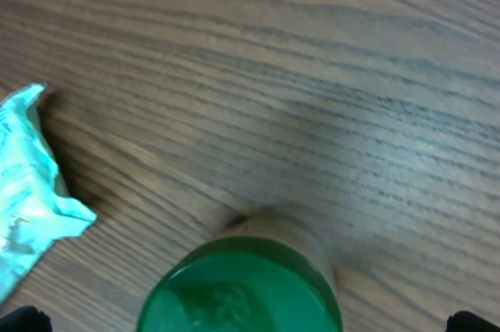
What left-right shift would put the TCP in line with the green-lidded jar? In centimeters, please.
Left by 0.4 centimeters.
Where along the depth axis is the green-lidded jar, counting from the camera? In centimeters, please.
About 11.4 centimeters.
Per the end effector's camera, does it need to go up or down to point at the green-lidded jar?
Down.
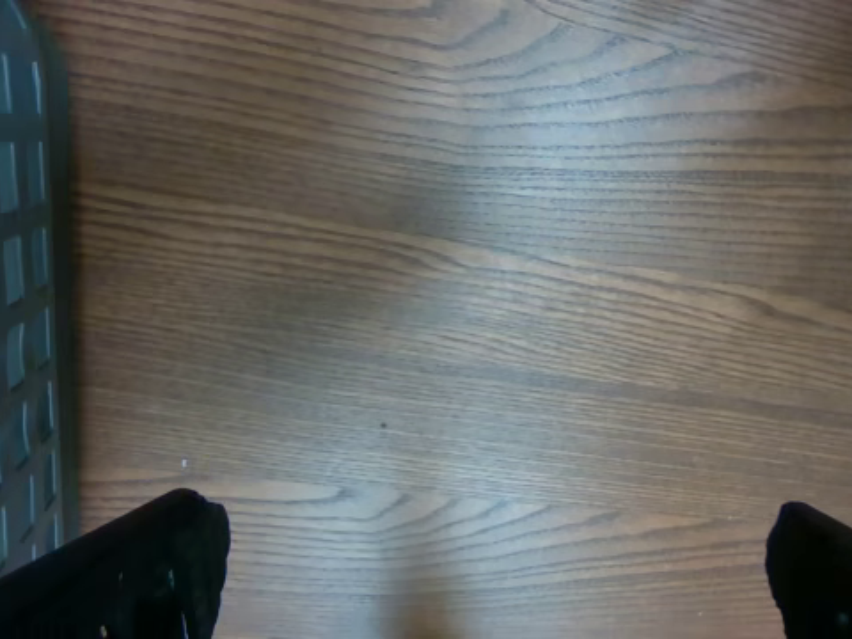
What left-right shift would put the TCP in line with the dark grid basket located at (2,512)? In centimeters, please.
Left by 20.3 centimeters.
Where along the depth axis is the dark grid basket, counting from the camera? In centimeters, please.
About 23.6 centimeters.
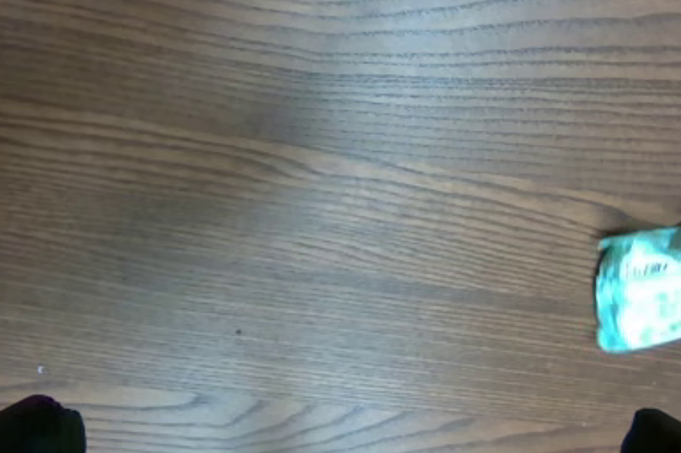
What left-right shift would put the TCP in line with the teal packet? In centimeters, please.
Right by 19.8 centimeters.
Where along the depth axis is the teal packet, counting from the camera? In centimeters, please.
About 34.7 centimeters.
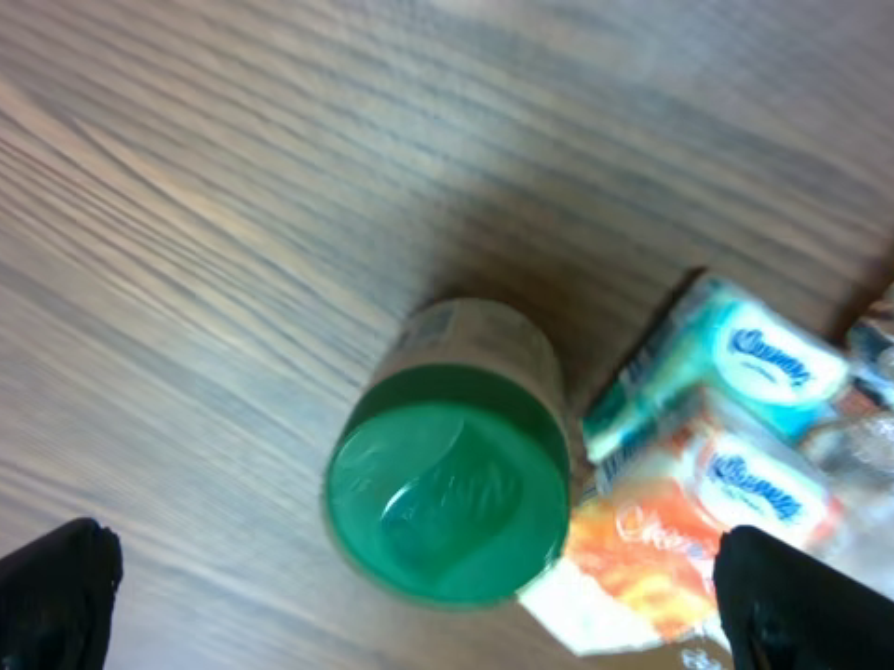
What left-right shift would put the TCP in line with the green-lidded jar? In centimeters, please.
Right by 0.5 centimeters.
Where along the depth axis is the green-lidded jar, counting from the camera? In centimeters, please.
About 15.1 centimeters.
